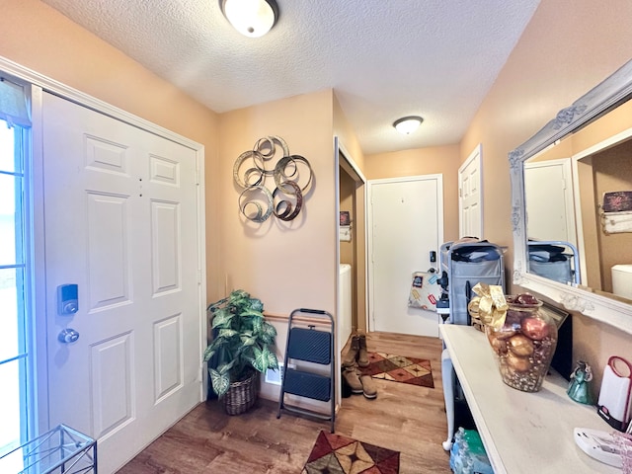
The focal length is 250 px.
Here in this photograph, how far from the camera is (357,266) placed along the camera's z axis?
11.7 ft

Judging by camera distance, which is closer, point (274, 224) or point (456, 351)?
point (456, 351)

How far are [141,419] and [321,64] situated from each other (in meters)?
2.60

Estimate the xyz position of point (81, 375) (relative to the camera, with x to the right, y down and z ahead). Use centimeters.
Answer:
(-125, 74, 133)

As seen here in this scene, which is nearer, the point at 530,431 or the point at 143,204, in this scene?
the point at 530,431

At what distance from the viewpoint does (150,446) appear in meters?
1.62

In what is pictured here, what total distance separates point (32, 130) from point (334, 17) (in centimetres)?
158

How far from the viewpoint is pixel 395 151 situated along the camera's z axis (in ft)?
11.3

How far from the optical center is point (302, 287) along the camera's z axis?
6.58 feet

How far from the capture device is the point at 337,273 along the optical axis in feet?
6.59

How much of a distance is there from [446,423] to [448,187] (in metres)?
2.55

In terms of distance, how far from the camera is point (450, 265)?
162 centimetres

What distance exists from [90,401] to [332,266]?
5.29ft

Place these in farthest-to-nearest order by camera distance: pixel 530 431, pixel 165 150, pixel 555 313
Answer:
pixel 165 150, pixel 555 313, pixel 530 431

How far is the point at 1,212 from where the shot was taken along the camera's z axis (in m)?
1.13

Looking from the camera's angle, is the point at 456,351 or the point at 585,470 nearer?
the point at 585,470

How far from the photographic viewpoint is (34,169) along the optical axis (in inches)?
46.6

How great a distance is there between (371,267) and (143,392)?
9.11 ft

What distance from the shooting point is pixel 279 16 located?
1.30 metres

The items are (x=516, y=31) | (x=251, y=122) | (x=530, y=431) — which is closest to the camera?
(x=530, y=431)

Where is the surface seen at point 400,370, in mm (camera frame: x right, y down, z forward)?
(853, 1352, 2527)

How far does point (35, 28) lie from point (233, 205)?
1401mm

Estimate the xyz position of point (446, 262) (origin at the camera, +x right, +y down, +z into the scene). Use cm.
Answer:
(93, 18, 178)
